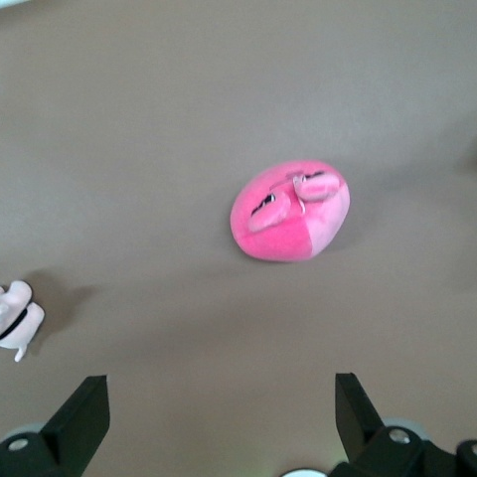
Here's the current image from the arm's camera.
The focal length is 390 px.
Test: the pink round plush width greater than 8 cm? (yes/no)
Yes
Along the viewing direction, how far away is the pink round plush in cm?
52.1 cm
